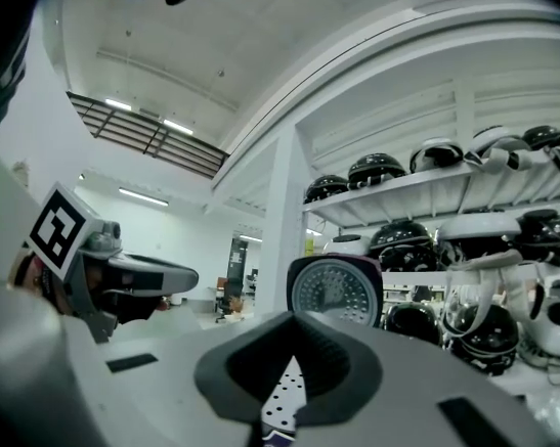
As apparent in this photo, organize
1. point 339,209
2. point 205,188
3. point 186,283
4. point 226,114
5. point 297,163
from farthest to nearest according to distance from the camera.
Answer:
point 226,114 → point 205,188 → point 297,163 → point 339,209 → point 186,283

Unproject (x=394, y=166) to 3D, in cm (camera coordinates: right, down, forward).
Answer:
(55.0, -29.0, 61.7)

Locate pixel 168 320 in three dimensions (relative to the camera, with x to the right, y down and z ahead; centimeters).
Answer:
(-195.3, 161.4, 208.6)

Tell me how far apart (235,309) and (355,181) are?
6.202ft

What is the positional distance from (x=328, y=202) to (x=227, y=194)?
231.3cm

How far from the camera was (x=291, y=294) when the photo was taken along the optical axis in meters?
0.42

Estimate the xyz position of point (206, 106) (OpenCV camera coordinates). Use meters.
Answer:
(-2.464, -3.813, 4.251)

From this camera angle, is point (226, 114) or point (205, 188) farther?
point (226, 114)

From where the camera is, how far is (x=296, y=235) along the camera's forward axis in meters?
1.00

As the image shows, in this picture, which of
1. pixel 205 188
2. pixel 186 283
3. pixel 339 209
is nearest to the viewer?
pixel 186 283

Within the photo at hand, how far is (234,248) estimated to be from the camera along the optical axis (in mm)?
4692

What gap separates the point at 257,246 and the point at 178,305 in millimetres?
2904

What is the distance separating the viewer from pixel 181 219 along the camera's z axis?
12.113 feet

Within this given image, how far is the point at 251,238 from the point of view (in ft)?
16.17

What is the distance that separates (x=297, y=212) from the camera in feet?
3.45

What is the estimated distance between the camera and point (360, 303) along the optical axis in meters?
0.31

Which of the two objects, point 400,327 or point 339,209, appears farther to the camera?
point 339,209

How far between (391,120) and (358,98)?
595 mm

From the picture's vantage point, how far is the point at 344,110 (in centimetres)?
100.7

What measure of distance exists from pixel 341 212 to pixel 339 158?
1.18 meters

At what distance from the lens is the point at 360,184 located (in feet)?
2.25

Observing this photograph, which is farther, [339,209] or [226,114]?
[226,114]

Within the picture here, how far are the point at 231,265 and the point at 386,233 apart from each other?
4.55 metres
